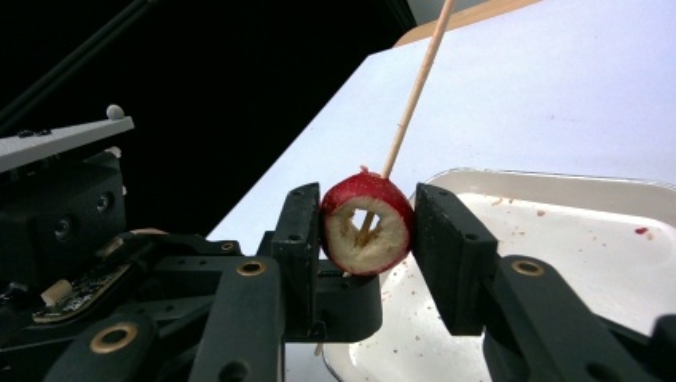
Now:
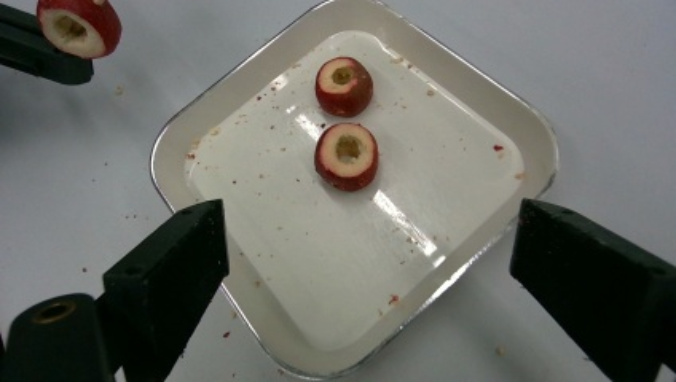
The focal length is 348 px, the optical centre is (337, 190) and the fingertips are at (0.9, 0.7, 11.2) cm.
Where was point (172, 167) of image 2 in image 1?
[341, 352]
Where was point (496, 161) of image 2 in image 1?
[648, 243]
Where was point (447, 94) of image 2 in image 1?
[557, 208]
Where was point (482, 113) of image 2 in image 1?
[602, 208]
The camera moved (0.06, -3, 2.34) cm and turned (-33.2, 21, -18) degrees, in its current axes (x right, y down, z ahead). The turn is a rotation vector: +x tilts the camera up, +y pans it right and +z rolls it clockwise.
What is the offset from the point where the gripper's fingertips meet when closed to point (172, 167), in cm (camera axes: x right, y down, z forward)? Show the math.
Same point in image 1: (341, 352)
Lens distortion: small
Without the rotation = (341, 352) rotated by (33.2, -21, 18) degrees = (192, 117)
Parallax in y = 117 - 167 = -50 px
Pixels from centre = 117 - 190 = -73 px
Depth = (focal length * move down - pixels from centre * move ahead) / parallax = (348 * (-3) - (-73) * 2.34) / (-50) = (-1044 - (-170.82)) / (-50) = -873.18 / (-50) = 17.5 cm
Right of the camera = (x - centre x) * depth / focal length = (172 - 337) * 17.5 / 348 = -8.3 cm
Down from the camera = (y - centre y) * depth / focal length = (167 - 190) * 17.5 / 348 = -1.2 cm
Offset = (right, down, depth) - fingertips = (-8.3, -1.2, 17.5) - (0.9, 0.7, 11.2) = (-9.2, -1.9, 6.3) cm
Would the fingertips close on that exact spot? no
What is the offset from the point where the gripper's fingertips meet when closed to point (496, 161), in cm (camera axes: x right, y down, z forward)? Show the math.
Same point in image 1: (648, 243)
Lens distortion: small
Without the rotation = (648, 243) rotated by (33.2, -21, 18) degrees = (476, 106)
Parallax in y = 106 - 161 = -55 px
Pixels from centre = 106 - 190 = -84 px
Depth = (focal length * move down - pixels from centre * move ahead) / parallax = (348 * (-3) - (-84) * 2.34) / (-55) = (-1044 - (-196.56)) / (-55) = -847.44 / (-55) = 15.4 cm
Right of the camera = (x - centre x) * depth / focal length = (496 - 337) * 15.4 / 348 = 7.0 cm
Down from the camera = (y - centre y) * depth / focal length = (161 - 190) * 15.4 / 348 = -1.3 cm
Offset = (right, down, depth) - fingertips = (7.0, -1.3, 15.4) - (0.9, 0.7, 11.2) = (6.1, -2.0, 4.2) cm
Would the fingertips close on that exact spot? no
